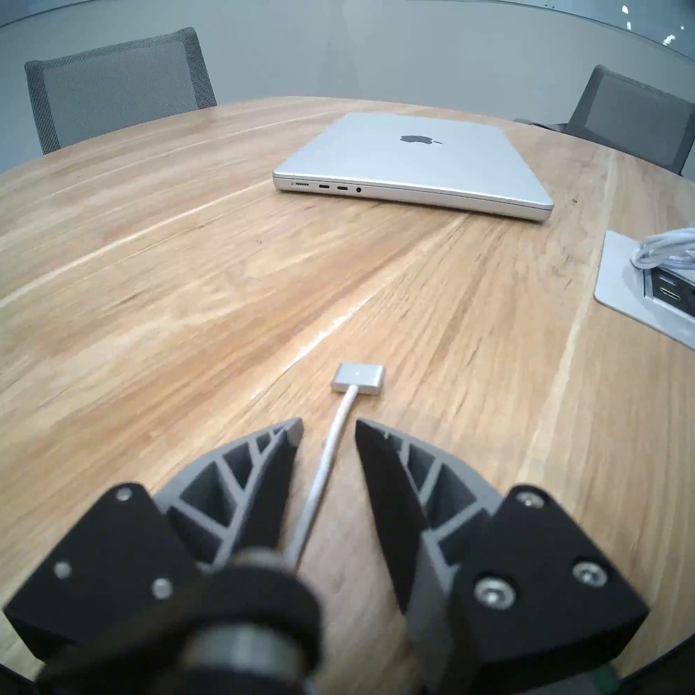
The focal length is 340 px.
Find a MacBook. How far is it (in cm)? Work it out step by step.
Pixel: (416, 160)
Edges: (300, 148), (535, 175)
Apparent size = √((535 − 300)² + (175 − 148)²) = 237 px
Real size ≈ 21.9 cm
Distance from the camera = focal length × real size / apparent size = 340 × 21.9 / 237 = 31.4 cm
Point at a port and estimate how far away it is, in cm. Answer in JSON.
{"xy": [301, 184], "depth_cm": 26.9}
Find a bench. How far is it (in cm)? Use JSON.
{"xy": [172, 310], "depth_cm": 16.8}
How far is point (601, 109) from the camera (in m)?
0.947
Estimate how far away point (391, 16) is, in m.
1.904
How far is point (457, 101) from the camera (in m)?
2.000
